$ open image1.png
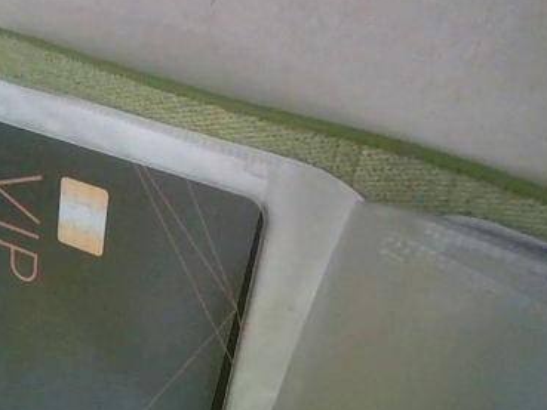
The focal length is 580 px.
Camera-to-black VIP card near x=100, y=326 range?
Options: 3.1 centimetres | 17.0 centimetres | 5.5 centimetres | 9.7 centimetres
9.7 centimetres

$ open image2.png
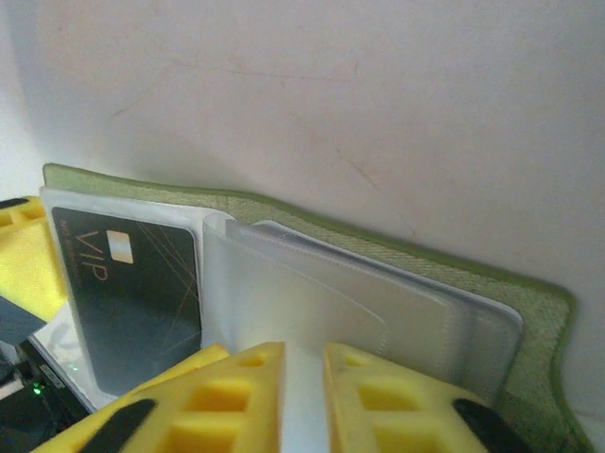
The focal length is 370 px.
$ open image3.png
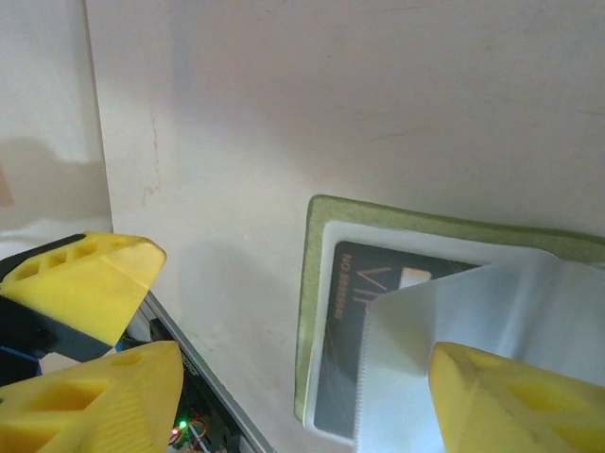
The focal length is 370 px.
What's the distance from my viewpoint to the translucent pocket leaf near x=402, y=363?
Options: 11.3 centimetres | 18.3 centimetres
11.3 centimetres

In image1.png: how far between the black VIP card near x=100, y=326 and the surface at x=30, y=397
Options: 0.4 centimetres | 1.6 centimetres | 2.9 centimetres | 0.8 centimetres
2.9 centimetres

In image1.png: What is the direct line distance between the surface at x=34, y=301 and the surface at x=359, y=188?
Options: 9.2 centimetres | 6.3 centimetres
6.3 centimetres

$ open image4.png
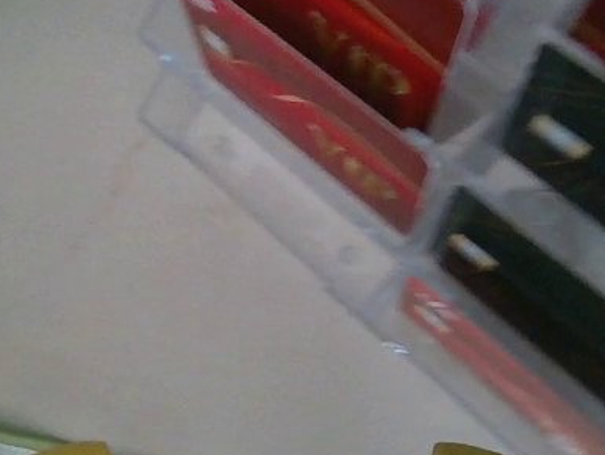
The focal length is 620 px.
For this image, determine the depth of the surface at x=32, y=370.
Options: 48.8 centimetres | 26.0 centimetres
26.0 centimetres

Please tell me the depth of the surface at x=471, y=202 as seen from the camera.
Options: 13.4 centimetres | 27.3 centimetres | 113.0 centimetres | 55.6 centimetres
13.4 centimetres

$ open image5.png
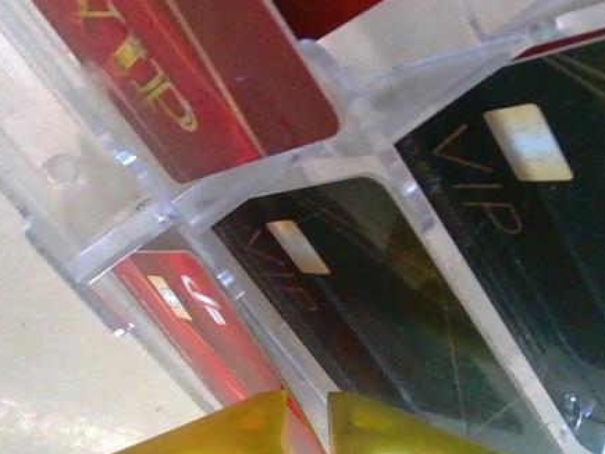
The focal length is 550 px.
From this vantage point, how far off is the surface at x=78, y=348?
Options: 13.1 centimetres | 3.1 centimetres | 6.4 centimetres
13.1 centimetres

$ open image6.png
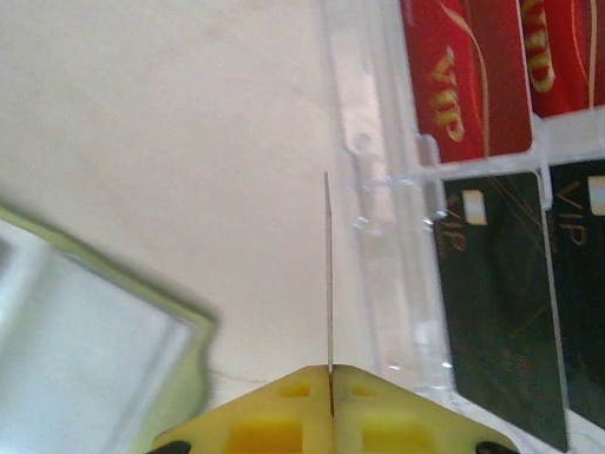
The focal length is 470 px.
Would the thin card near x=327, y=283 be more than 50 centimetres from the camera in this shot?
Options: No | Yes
No

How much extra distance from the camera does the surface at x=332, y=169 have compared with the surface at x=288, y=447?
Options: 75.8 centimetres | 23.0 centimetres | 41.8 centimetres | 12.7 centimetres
12.7 centimetres

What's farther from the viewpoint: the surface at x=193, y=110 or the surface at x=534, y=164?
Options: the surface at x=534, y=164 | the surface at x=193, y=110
the surface at x=193, y=110

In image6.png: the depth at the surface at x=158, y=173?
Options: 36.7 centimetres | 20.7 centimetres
20.7 centimetres

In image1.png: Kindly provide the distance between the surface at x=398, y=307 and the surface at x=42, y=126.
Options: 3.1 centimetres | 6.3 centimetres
6.3 centimetres

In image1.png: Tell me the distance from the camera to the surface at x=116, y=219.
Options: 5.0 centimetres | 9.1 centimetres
9.1 centimetres

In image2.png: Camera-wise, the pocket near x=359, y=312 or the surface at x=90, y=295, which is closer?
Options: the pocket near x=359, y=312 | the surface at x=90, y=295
the pocket near x=359, y=312

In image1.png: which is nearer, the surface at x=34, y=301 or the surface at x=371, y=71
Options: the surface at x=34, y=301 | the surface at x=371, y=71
the surface at x=371, y=71

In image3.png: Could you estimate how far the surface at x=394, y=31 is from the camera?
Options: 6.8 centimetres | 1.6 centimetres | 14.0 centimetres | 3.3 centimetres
14.0 centimetres

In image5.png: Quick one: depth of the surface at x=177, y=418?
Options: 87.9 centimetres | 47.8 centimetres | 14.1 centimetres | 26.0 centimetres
14.1 centimetres

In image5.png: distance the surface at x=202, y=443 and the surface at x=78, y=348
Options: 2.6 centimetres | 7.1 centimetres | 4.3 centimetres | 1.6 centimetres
7.1 centimetres

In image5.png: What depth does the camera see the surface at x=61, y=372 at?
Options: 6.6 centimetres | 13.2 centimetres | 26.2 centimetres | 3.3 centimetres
13.2 centimetres

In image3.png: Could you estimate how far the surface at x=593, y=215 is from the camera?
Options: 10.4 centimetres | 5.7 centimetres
10.4 centimetres

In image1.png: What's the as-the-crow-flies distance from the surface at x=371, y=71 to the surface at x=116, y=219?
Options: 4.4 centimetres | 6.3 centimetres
4.4 centimetres

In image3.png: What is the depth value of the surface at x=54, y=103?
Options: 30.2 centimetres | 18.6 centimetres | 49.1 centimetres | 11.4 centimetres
49.1 centimetres

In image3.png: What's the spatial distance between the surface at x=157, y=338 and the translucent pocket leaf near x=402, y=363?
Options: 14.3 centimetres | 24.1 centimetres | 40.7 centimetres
40.7 centimetres

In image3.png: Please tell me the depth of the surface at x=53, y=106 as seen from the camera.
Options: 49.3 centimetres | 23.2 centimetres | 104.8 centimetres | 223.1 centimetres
49.3 centimetres

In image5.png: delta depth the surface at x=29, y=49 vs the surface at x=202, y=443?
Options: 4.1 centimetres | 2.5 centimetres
4.1 centimetres

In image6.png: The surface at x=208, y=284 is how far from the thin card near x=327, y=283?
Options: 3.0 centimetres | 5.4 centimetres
5.4 centimetres

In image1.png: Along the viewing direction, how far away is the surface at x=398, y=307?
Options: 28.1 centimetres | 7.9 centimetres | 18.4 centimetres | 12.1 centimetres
7.9 centimetres

